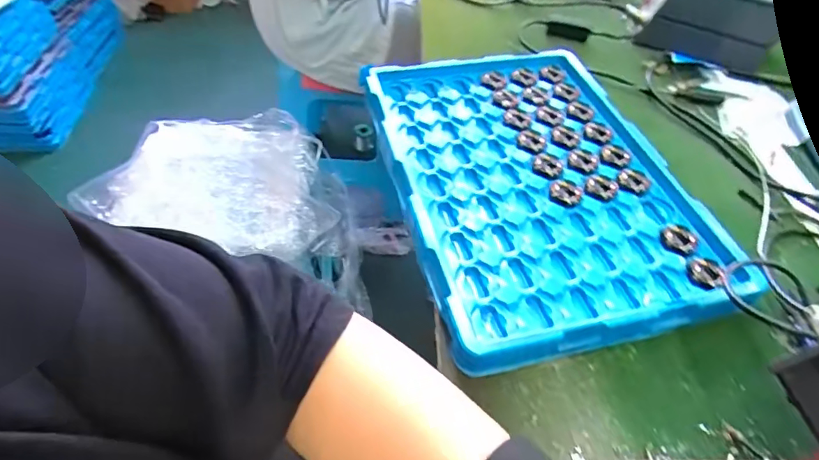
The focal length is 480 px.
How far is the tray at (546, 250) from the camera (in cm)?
48.5
